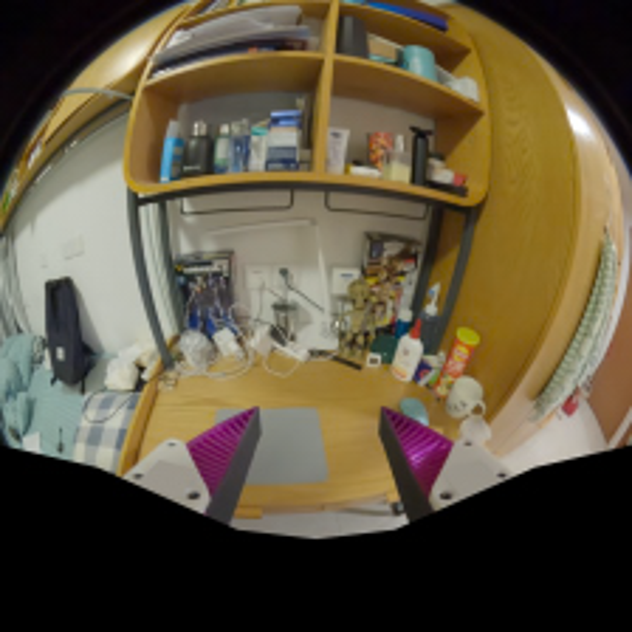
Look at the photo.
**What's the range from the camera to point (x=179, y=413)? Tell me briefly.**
From the viewpoint of this photo, point (x=179, y=413) is 55.3 cm away.

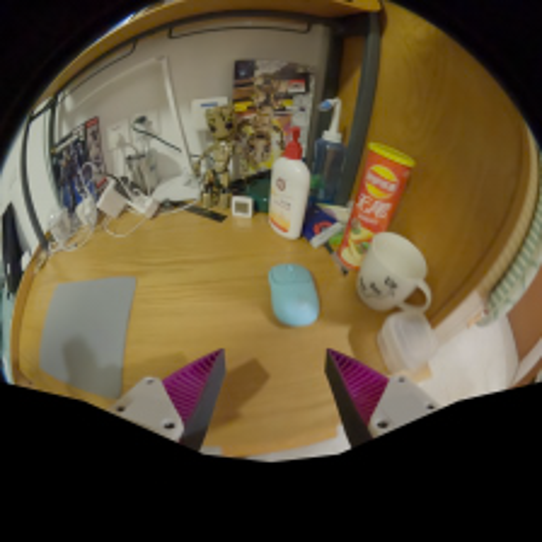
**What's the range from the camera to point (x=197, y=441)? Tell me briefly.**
From the viewpoint of this photo, point (x=197, y=441) is 7.0 cm away.

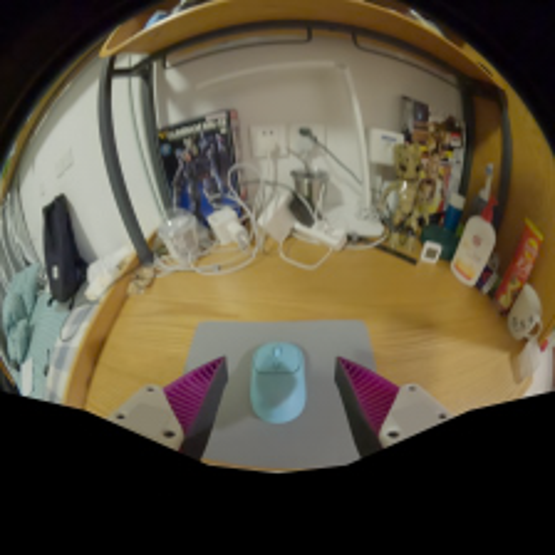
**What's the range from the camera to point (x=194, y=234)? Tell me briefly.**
From the viewpoint of this photo, point (x=194, y=234) is 44.7 cm away.

